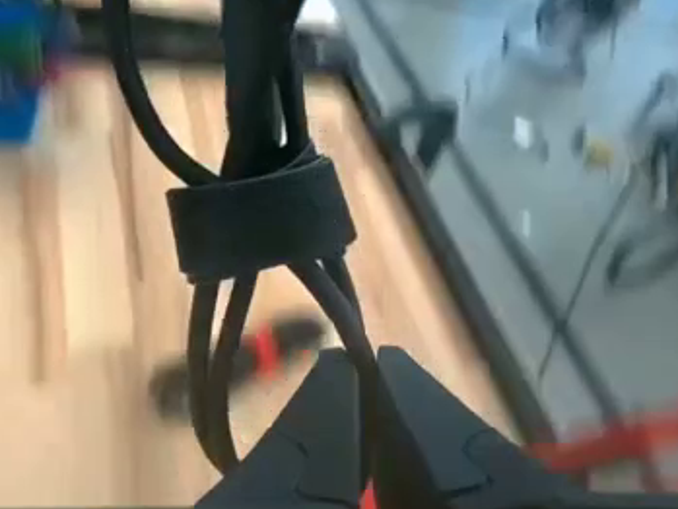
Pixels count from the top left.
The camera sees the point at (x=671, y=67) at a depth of 3495 mm.
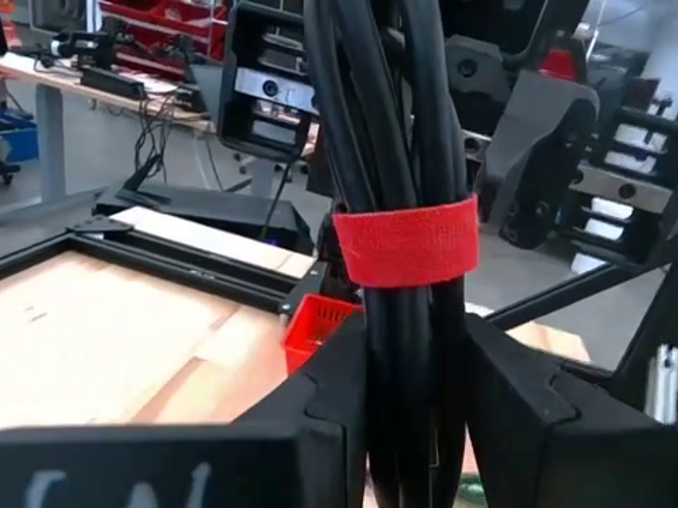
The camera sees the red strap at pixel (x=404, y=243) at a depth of 80 mm.
